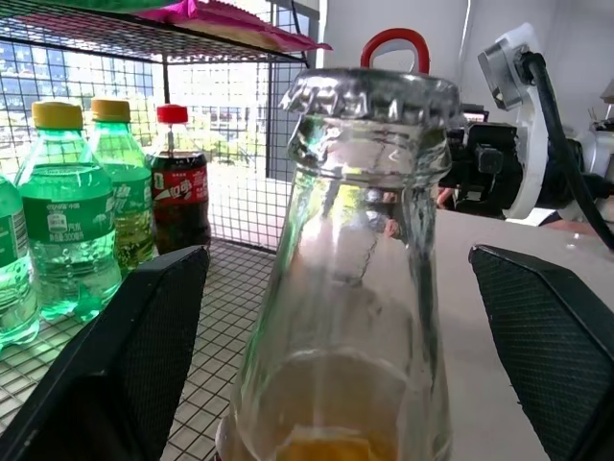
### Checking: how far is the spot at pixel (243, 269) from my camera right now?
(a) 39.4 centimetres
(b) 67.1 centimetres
a

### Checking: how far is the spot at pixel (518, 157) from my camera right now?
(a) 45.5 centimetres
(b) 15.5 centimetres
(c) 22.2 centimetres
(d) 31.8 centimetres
c

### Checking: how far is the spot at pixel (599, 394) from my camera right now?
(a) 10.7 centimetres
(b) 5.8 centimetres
b

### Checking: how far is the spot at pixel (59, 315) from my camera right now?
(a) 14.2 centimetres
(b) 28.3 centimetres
b

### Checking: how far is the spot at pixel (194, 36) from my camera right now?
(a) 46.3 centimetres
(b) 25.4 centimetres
b

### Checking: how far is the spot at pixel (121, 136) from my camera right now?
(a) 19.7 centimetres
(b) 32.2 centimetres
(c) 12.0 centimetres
b

